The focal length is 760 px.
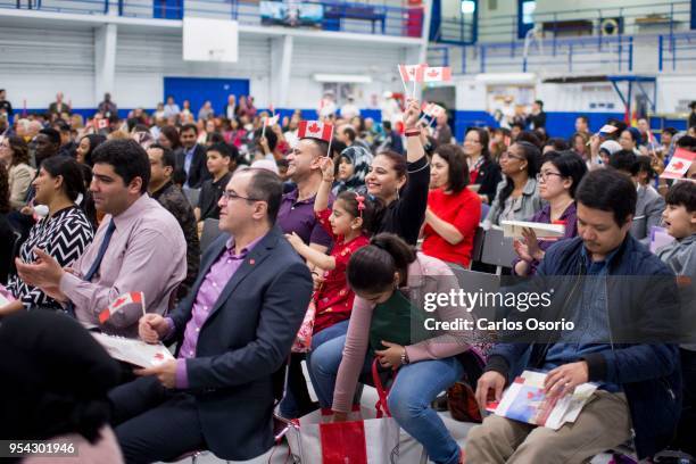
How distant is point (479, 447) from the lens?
98.9 inches

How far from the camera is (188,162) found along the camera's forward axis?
8109 millimetres

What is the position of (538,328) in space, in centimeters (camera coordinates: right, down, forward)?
(69, 35, 277)

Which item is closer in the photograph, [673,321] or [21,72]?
[673,321]

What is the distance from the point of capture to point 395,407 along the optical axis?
3.08 m

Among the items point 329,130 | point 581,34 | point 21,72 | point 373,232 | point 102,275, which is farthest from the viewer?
point 581,34

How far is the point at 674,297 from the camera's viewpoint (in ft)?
8.30

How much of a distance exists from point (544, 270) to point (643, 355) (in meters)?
0.52

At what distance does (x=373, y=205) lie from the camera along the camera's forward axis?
380cm

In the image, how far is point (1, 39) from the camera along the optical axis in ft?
50.3

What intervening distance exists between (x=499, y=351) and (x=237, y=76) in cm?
1835

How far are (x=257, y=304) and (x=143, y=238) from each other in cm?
72

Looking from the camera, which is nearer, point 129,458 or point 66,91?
point 129,458

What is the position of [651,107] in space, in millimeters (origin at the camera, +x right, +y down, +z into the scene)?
(7047, -2896, 17703)

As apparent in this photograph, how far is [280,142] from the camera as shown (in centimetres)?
854

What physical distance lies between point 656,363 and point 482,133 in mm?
5412

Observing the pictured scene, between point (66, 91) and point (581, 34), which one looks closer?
point (66, 91)

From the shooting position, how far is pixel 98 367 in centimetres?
160

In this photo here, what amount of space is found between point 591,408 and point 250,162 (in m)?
7.75

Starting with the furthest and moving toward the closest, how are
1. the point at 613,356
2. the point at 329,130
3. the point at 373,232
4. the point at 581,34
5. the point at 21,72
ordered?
the point at 581,34 > the point at 21,72 > the point at 329,130 > the point at 373,232 > the point at 613,356

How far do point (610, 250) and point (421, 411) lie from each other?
0.98m

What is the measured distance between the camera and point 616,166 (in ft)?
18.4

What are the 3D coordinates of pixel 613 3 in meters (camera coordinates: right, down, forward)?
(7.37, -6.33, 21.14)
